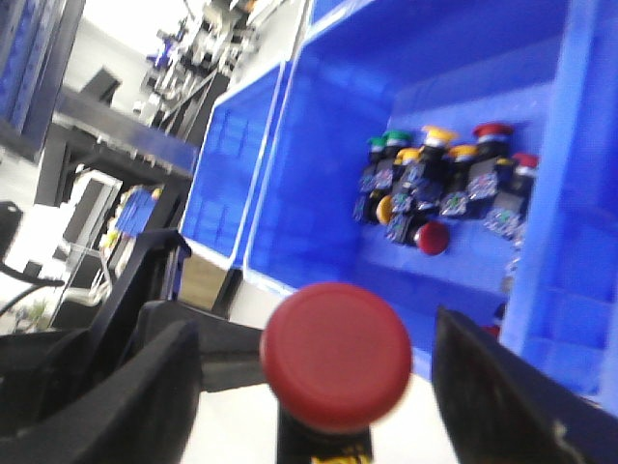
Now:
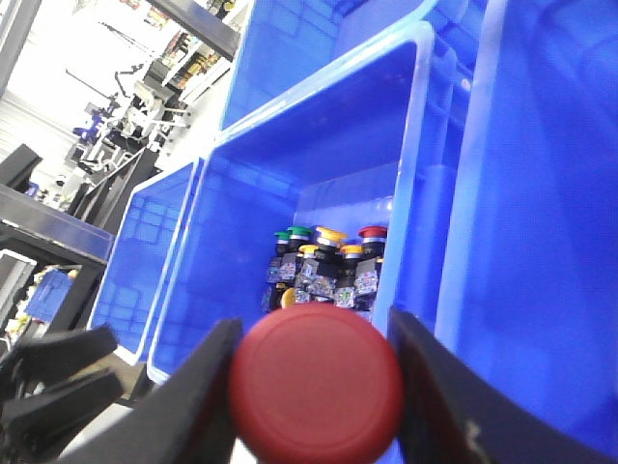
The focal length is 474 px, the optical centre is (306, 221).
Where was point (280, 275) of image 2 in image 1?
[374, 184]
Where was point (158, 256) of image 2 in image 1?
[242, 171]
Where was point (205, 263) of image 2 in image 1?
[296, 170]
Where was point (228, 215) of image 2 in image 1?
[319, 119]
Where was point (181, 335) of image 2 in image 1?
[274, 241]
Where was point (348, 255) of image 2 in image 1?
[458, 157]
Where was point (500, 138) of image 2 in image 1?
out of view
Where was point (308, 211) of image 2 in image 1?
[405, 115]
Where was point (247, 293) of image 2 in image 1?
[338, 203]
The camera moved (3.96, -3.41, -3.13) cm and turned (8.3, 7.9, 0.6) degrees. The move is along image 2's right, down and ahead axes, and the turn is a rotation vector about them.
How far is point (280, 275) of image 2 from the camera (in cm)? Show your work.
Match in image 1: (374, 184)
Lens distortion: small
Without the rotation = (374, 184) rotated by (-8.3, -7.9, -0.6) degrees = (308, 253)
Disparity in x = 308 − 280 = 28 px
Pixels from centre = 308 − 306 = 2 px
Depth = (focal length × move right − pixels from centre × move ahead) ÷ disparity = (474 × 3.96 − 2 × (-3.13)) ÷ 28 = (1877.04 − (-6.26)) ÷ 28 = 1883.3 ÷ 28 = 67.3 cm
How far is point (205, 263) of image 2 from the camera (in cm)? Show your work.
Match in image 1: (296, 170)
Lens distortion: small
Without the rotation = (296, 170) rotated by (-8.3, -7.9, -0.6) degrees = (230, 239)
Disparity in x = 230 − 205 = 25 px
Pixels from centre = 230 − 306 = -76 px
Depth = (focal length × move right − pixels from centre × move ahead) ÷ disparity = (474 × 3.96 − (-76) × (-3.13)) ÷ 25 = (1877.04 − 237.88) ÷ 25 = 1639.16 ÷ 25 = 65.6 cm
